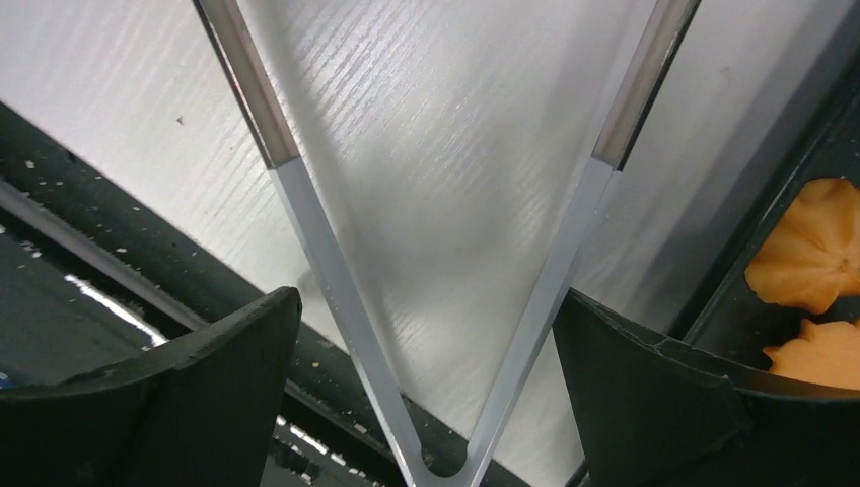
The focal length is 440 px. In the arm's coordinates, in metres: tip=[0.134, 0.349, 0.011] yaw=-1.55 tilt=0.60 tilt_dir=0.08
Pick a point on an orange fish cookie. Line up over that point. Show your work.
Orange fish cookie: at (816, 359)
Spot straight below the gripper: (423, 288)
Gap right in the picture ≈ 0.127 m
Gap up in the picture ≈ -0.017 m
Picture right, in the arm's axes = (cos(yaw), sin(yaw)) = (cos(-1.55), sin(-1.55)) = (0.021, -1.000)
Picture up, in the arm's axes = (-sin(yaw), cos(yaw)) = (1.000, 0.021)
Move = gap right · picture right + gap up · picture up = 0.127 · (0.021, -1.000) + (-0.017) · (1.000, 0.021) = (-0.014, -0.127) m
Target = tip + move = (0.134, 0.349) + (-0.014, -0.127) = (0.120, 0.222) m
Length of the move = √((-0.014)² + (-0.127)²) = 0.128 m
Lined up already (within 0.02 m)? 0.128 ≥ 0.02, so no
